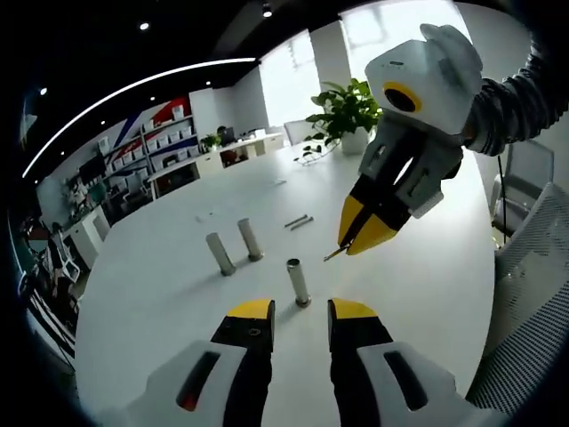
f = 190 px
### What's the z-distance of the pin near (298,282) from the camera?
That's 178mm.

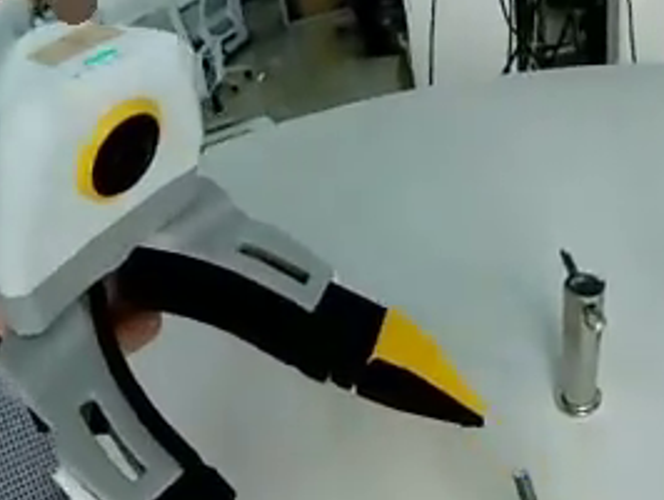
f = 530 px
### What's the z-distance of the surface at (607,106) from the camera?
That's 395mm.

